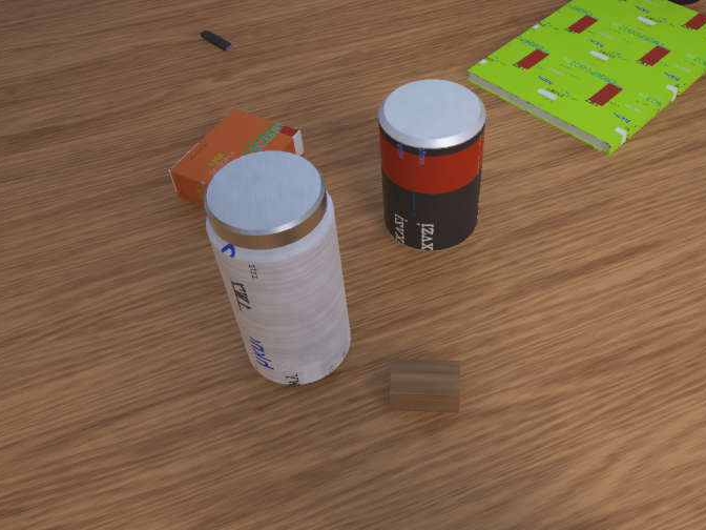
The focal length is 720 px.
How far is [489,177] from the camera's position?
59.9cm

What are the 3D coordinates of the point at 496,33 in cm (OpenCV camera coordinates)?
(14.9, -24.1, 73.9)

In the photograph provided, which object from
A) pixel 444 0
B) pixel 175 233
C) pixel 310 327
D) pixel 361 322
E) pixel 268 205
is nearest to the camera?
pixel 268 205

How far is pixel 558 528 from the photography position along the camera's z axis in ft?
1.332

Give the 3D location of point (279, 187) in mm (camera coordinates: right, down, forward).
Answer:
(-39, -42, 390)

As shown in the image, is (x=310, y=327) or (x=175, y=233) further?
(x=175, y=233)

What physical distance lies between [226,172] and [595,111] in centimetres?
37.4

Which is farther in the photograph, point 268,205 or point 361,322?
point 361,322

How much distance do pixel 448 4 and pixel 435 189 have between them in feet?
1.216

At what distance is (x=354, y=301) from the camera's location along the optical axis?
1.721 ft

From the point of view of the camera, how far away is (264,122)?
61.9cm

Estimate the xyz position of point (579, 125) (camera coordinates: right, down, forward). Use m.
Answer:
(0.198, -0.122, 0.617)

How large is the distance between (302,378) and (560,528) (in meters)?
0.182

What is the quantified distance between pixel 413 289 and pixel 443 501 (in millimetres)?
161

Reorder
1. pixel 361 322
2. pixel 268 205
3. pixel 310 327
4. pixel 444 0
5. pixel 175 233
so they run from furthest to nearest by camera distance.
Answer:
1. pixel 444 0
2. pixel 175 233
3. pixel 361 322
4. pixel 310 327
5. pixel 268 205

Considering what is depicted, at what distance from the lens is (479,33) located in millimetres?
741

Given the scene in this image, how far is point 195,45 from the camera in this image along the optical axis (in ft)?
2.489

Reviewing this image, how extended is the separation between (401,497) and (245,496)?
0.094 metres

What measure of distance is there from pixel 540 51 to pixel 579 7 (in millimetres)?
92

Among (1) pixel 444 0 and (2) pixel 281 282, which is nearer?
(2) pixel 281 282

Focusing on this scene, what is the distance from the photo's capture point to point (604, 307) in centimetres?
50.3

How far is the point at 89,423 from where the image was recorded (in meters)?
0.476

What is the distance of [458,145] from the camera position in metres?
0.470
